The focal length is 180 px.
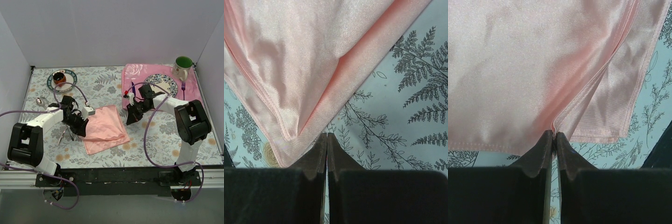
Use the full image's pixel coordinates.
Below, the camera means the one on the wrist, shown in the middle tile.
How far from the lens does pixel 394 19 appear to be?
135 millimetres

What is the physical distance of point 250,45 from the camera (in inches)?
8.44

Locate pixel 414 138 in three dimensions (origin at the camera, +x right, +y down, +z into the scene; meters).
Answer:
(0.061, 0.021, 0.144)

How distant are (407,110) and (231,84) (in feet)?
0.753

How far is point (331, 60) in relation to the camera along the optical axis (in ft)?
0.501

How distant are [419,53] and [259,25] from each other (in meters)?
0.171

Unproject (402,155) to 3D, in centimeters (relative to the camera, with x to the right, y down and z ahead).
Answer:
(5.5, 3.5, 15.1)

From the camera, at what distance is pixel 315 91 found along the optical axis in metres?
0.174

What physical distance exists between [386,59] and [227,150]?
0.956 feet

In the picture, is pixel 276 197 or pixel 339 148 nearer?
pixel 276 197

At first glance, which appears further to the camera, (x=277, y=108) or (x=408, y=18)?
(x=277, y=108)

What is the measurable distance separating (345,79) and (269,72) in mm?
99

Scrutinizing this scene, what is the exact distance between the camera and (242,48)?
0.223 m

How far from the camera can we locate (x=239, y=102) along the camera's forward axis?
0.255 meters

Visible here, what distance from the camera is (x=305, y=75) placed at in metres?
0.182

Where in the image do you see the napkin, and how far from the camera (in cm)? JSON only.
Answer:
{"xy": [287, 56], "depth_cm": 19.0}

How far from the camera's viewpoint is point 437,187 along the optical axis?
0.032 m

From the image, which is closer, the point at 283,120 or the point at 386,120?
the point at 386,120
